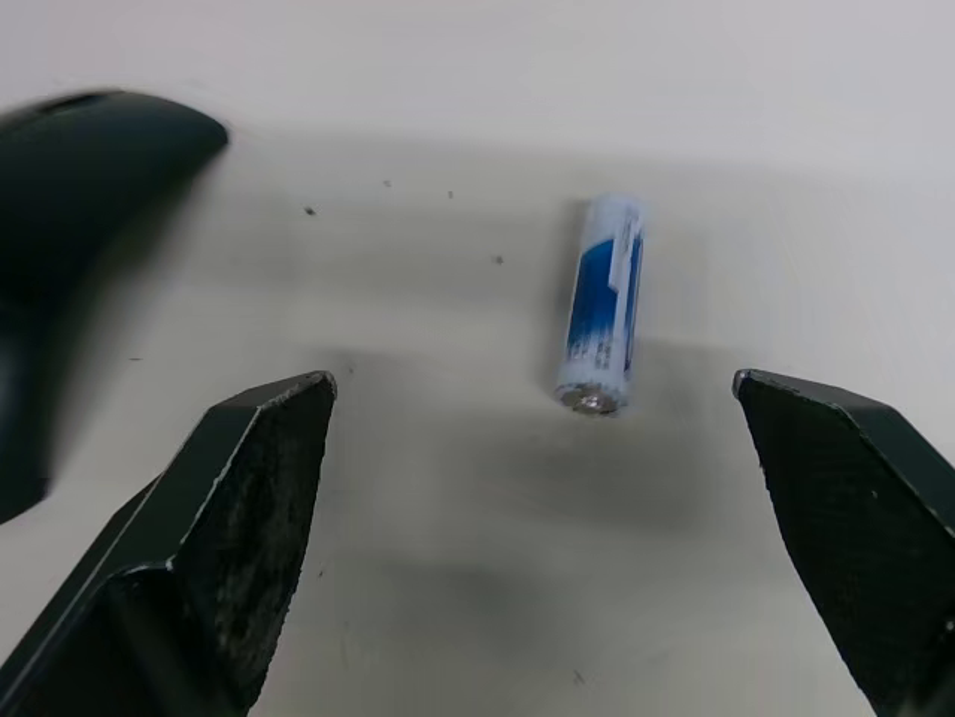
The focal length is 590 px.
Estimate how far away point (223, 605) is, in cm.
6.0
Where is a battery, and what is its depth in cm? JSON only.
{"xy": [602, 321], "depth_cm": 10.7}
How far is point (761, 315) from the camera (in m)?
0.116
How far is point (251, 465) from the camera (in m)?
0.067
